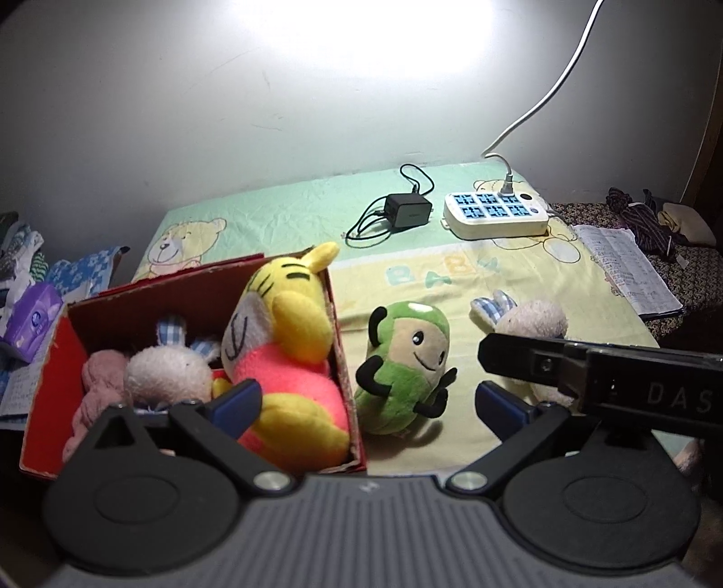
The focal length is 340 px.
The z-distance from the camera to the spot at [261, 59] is 44.9cm.
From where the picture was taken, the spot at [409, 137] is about 61.7cm away.
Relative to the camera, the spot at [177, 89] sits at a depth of 44.2cm.
